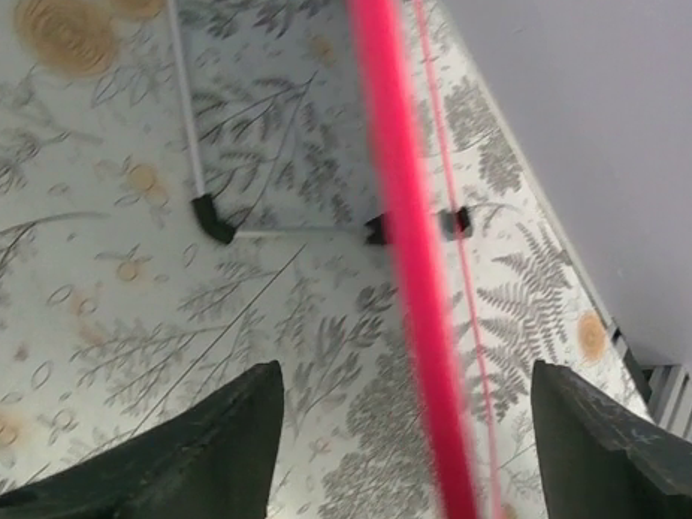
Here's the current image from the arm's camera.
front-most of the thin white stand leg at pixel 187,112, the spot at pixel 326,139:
thin white stand leg at pixel 187,112
